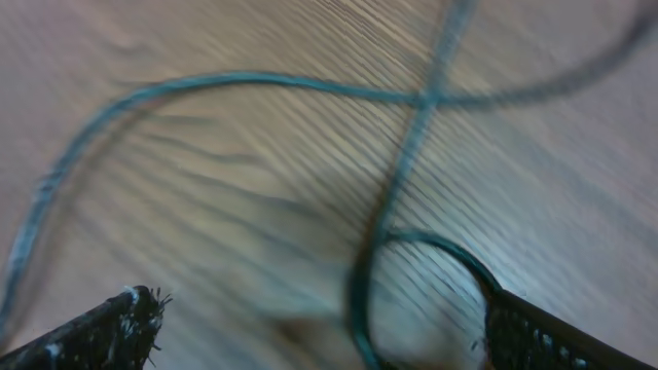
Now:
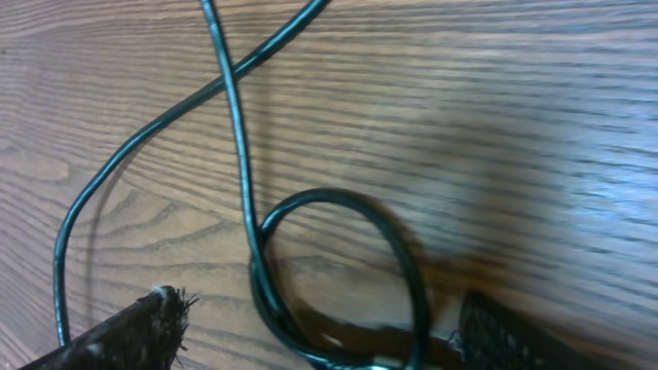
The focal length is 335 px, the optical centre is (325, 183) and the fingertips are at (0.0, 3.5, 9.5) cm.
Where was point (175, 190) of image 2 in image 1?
[263, 147]
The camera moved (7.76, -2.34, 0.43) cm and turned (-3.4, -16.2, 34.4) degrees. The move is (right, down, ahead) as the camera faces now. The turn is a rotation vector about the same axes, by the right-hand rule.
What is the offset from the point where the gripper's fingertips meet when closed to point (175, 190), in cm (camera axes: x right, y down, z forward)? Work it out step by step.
In image 1: (263, 147)
Lens distortion: small
Without the rotation = (263, 147) rotated by (3.4, 16.2, -34.4) degrees = (338, 142)
Disparity in x = 338 - 175 = 163 px
Pixels from centre = 338 - 325 = 13 px
Depth = (focal length · move right - pixels from centre · move ahead) / disparity = (335 · 7.76 - 13 · 0.43) / 163 = (2599.6 - 5.59) / 163 = 2594.01 / 163 = 15.9 cm
Right of the camera = (x - centre x) · depth / focal length = (175 - 325) · 15.9 / 335 = -7.1 cm
Down from the camera = (y - centre y) · depth / focal length = (190 - 183) · 15.9 / 335 = 0.3 cm
From the fingertips = (right, down, depth) - fingertips = (-7.1, 0.3, 15.9) - (0.0, 3.5, 9.5) = (-7.1, -3.2, 6.4) cm
Between the fingers? no
